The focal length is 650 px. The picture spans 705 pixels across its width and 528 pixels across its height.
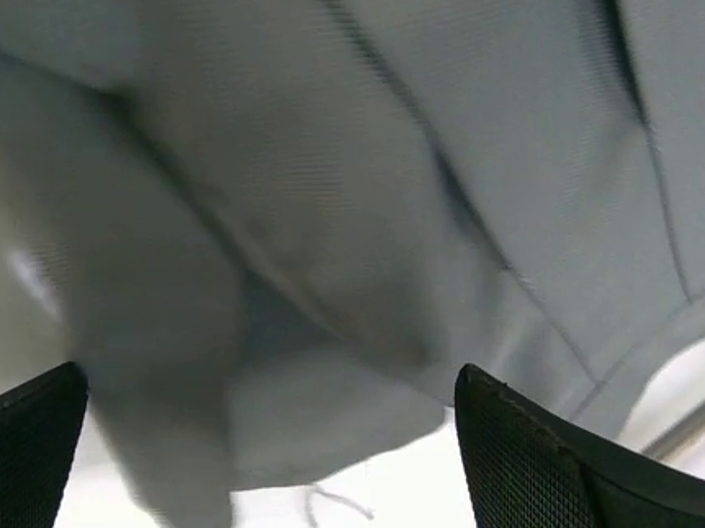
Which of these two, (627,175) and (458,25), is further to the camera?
(627,175)

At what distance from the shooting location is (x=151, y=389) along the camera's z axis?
15.4cm

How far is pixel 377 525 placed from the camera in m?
0.252

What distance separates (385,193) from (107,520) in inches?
4.87

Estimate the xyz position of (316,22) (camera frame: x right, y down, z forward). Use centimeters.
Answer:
(-0.7, -4.5, 12.1)

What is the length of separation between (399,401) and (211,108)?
10.9 centimetres

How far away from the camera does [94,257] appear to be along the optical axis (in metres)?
0.130

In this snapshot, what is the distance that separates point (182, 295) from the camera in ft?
0.470

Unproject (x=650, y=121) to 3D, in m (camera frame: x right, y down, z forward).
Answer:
(0.078, -0.037, 0.179)

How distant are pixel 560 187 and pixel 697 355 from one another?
0.173 m

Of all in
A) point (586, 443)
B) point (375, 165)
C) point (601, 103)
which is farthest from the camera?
point (601, 103)

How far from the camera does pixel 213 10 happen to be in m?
0.111

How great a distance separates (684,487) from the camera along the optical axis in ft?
0.267

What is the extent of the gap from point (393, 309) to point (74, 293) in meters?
0.078

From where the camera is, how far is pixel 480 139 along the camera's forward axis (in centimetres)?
15.3

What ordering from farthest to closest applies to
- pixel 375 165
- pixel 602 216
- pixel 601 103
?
pixel 602 216 > pixel 601 103 > pixel 375 165

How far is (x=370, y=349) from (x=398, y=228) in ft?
0.122

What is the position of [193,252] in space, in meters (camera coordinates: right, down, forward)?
(-0.035, -0.003, 0.139)

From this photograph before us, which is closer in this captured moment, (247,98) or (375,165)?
(247,98)

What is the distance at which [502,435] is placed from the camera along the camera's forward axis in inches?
4.46

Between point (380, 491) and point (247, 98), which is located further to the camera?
point (380, 491)

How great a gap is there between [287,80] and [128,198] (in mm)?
39

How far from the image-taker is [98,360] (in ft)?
0.470
